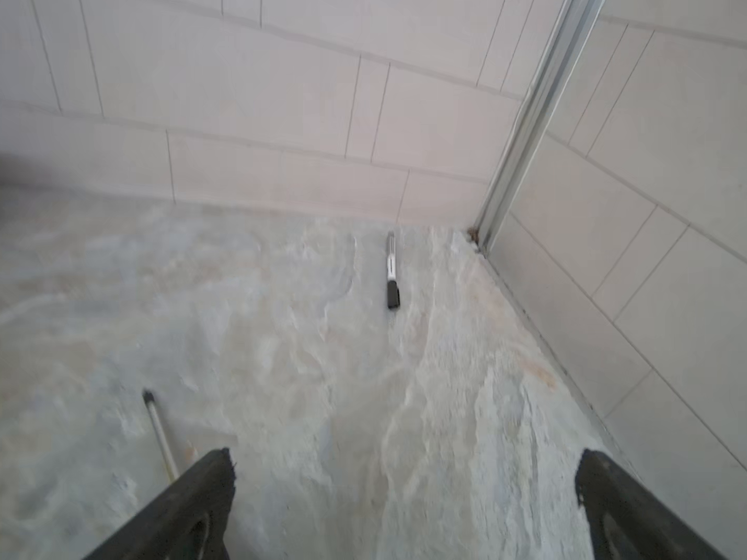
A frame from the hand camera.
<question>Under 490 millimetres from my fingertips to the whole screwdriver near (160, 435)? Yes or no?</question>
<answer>Yes</answer>
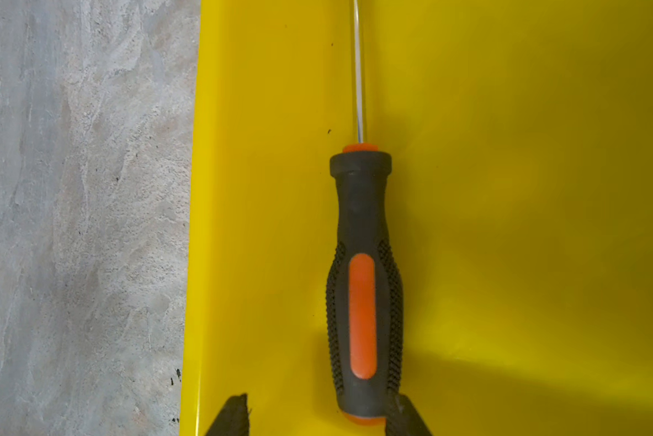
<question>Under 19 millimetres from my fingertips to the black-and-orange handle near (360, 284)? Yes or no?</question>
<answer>No</answer>
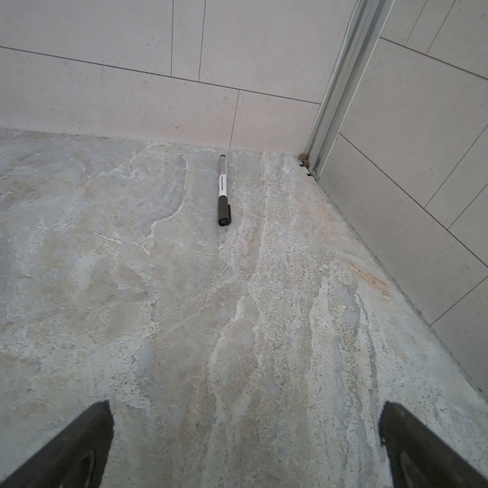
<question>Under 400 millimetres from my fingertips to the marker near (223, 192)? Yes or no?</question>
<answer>Yes</answer>
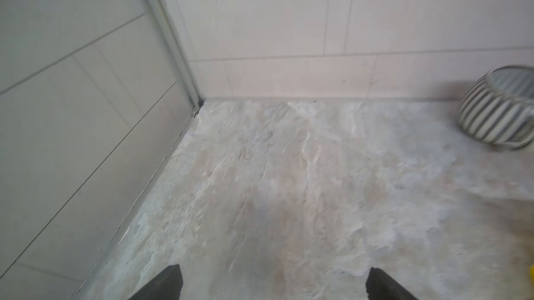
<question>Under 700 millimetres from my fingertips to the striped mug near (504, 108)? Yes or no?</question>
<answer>Yes</answer>
